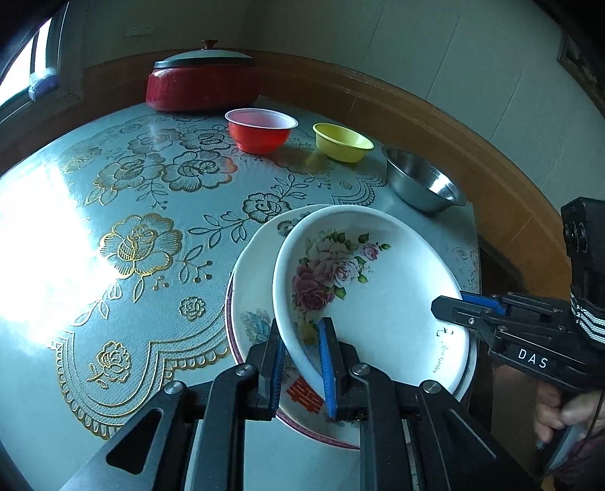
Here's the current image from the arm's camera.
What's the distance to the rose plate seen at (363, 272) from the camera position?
17.0 cm
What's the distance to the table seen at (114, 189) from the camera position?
21.4 cm
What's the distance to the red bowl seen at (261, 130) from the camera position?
28.0 cm
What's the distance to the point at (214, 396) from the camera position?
6.2 cm
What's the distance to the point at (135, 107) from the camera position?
42.6 cm
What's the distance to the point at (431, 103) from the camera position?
80.1 cm
